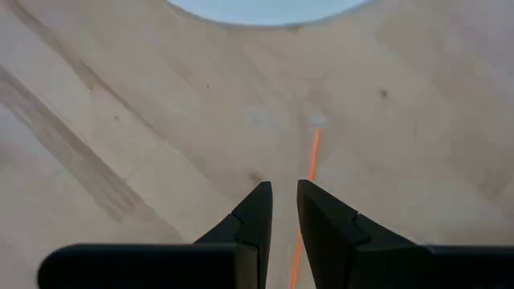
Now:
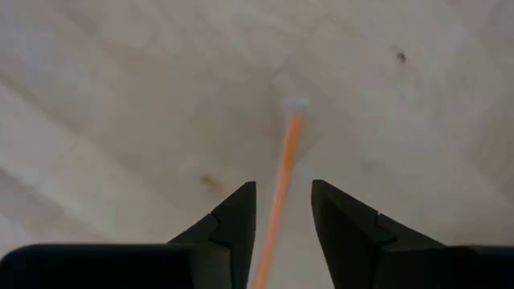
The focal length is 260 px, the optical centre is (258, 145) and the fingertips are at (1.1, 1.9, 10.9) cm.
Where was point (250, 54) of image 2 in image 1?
[286, 89]
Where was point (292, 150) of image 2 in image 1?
[316, 155]
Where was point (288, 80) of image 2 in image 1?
[312, 106]
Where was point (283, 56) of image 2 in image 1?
[308, 91]
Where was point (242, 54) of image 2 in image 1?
[280, 89]
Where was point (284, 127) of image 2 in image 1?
[310, 138]
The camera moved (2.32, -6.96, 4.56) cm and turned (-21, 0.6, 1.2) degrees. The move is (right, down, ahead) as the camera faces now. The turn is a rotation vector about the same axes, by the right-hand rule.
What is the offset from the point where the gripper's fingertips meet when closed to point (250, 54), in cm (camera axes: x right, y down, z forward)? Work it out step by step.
In image 1: (286, 89)
Lens distortion: small
Without the rotation = (286, 89) rotated by (21, -0.6, -1.2) degrees = (285, -25)
Parallax in y = -25 - 54 = -79 px
Pixels from centre = -25 - 145 = -170 px
Depth = (focal length · move down - pixels from centre · move ahead) / parallax = (260 · (-6.96) - (-170) · 4.56) / (-79) = (-1809.6 - (-775.2)) / (-79) = -1034.4 / (-79) = 13.1 cm
Right of the camera = (x - centre x) · depth / focal length = (250 - 258) · 13.1 / 260 = -0.4 cm
Down from the camera = (y - centre y) · depth / focal length = (54 - 145) · 13.1 / 260 = -4.6 cm
Offset = (right, down, depth) - fingertips = (-0.4, -4.6, 13.1) - (1.1, 1.9, 10.9) = (-1.5, -6.5, 2.2) cm
Would closing now pinch that exact spot? no
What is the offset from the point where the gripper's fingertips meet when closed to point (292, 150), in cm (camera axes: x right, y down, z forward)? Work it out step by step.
In image 1: (316, 155)
Lens distortion: small
Without the rotation = (316, 155) rotated by (21, -0.6, -1.2) degrees = (315, 55)
Parallax in y = 55 - 150 = -95 px
Pixels from centre = 55 - 145 = -90 px
Depth = (focal length · move down - pixels from centre · move ahead) / parallax = (260 · (-6.96) - (-90) · 4.56) / (-95) = (-1809.6 - (-410.4)) / (-95) = -1399.2 / (-95) = 14.7 cm
Right of the camera = (x - centre x) · depth / focal length = (292 - 258) · 14.7 / 260 = 1.9 cm
Down from the camera = (y - centre y) · depth / focal length = (150 - 145) · 14.7 / 260 = 0.3 cm
Offset = (right, down, depth) - fingertips = (1.9, 0.3, 14.7) - (1.1, 1.9, 10.9) = (0.8, -1.6, 3.8) cm
Would closing now pinch that exact spot? no
